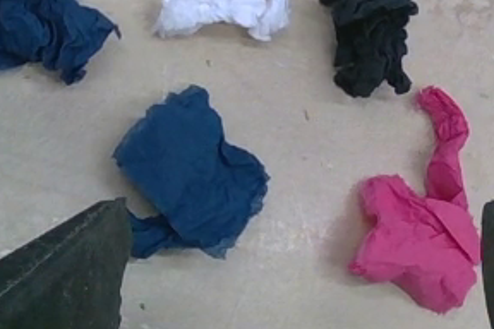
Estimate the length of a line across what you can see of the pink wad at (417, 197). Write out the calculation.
Actual size ≈ 4.1 cm
Edges: (360, 189), (467, 204)
Size in the image = sqrt((467 - 360)^2 + (204 - 189)^2) = 108 px
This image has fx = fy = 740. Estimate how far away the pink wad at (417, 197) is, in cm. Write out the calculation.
Depth = focal length * actual size / size in the image = 740 * 4.1 / 108 = 28.1 cm
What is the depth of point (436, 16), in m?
0.314
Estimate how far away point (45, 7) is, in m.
0.220
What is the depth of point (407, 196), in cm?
27.0
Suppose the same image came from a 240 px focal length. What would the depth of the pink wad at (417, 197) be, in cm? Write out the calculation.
Depth = focal length * actual size / size in the image = 240 * 4.1 / 108 = 9.1 cm
